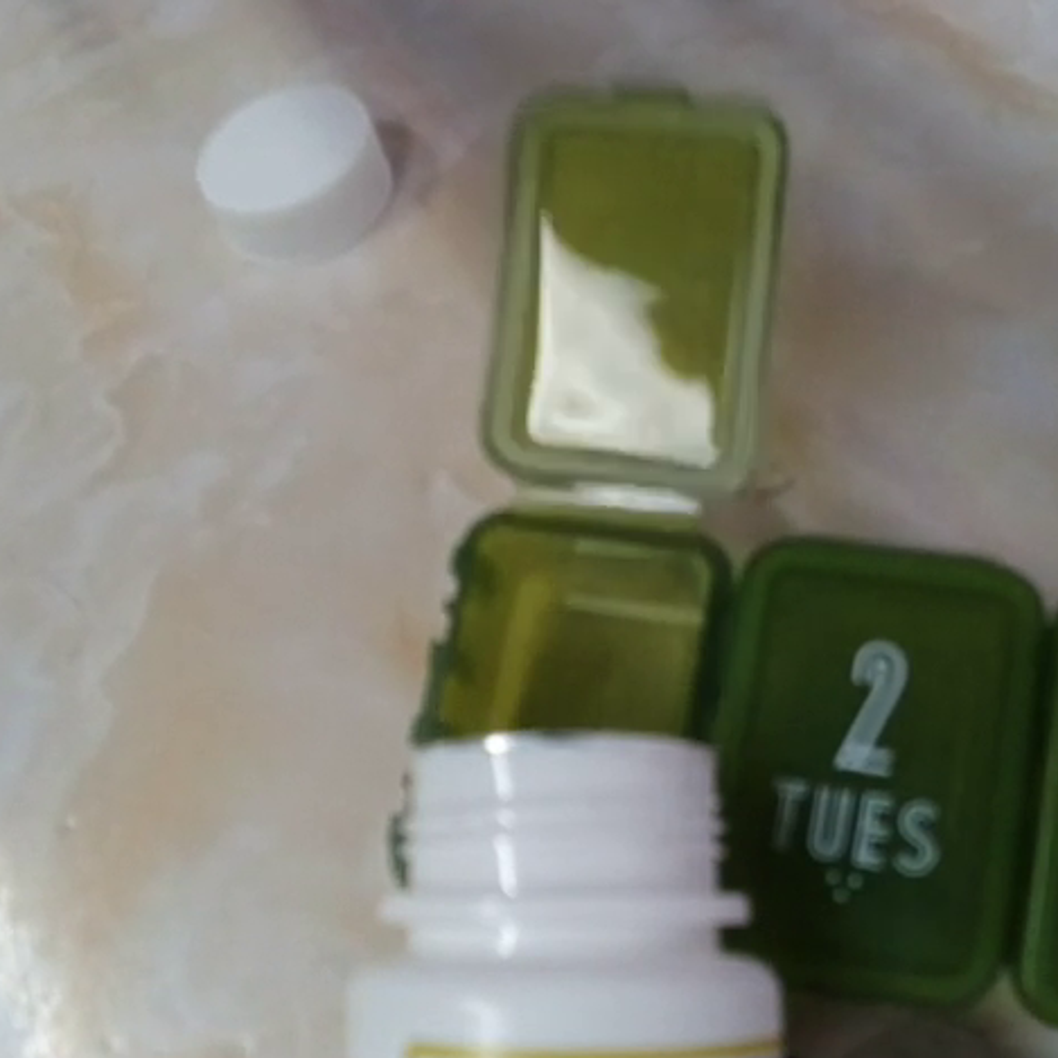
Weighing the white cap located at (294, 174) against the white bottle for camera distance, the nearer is the white bottle.
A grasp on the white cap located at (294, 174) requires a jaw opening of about 1.1 inches.
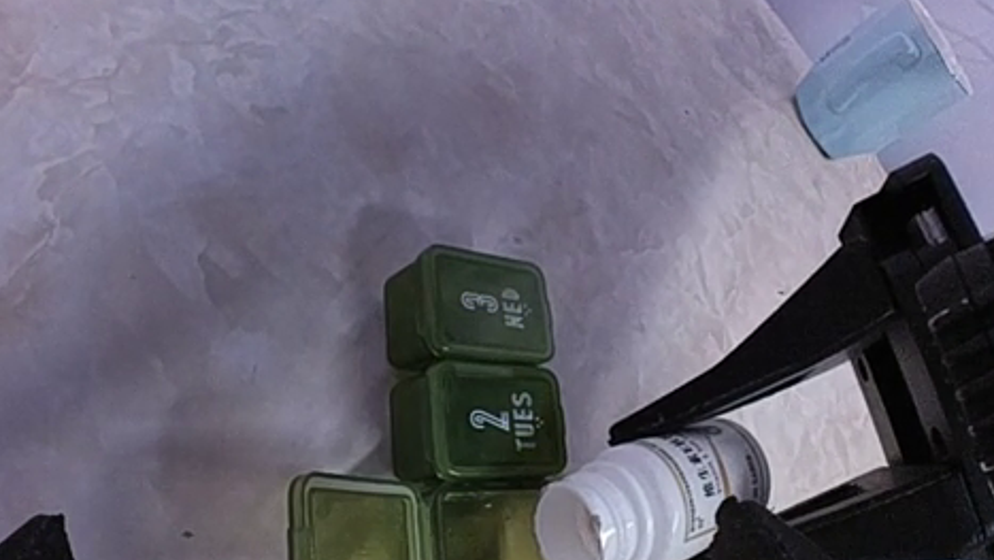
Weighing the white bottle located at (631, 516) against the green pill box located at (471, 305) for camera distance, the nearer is the white bottle.
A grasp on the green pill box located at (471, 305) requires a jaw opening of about 1.1 inches.
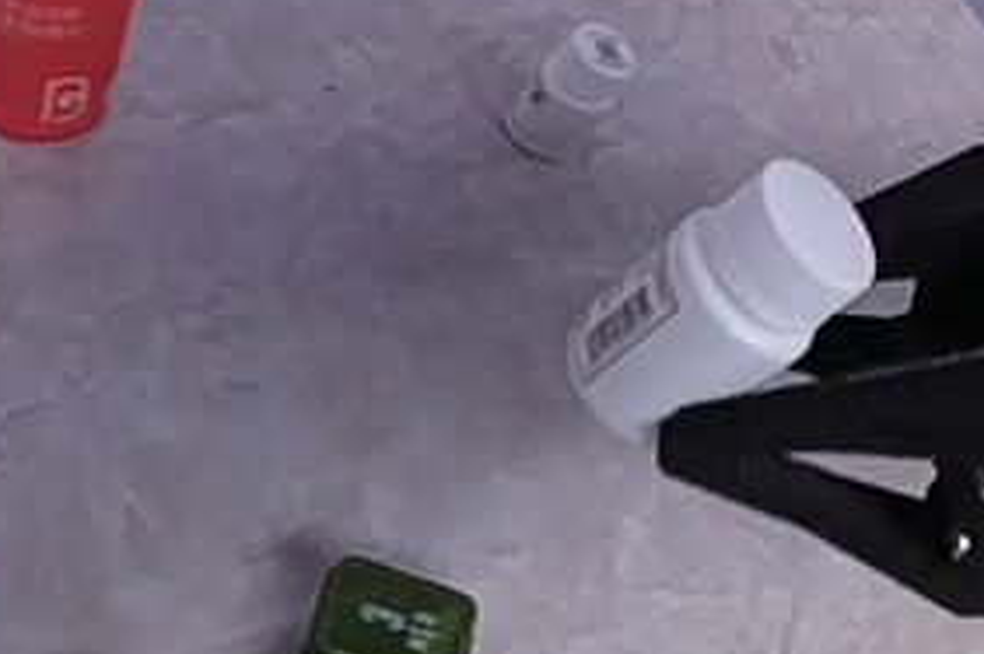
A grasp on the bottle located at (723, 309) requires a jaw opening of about 1.2 inches.
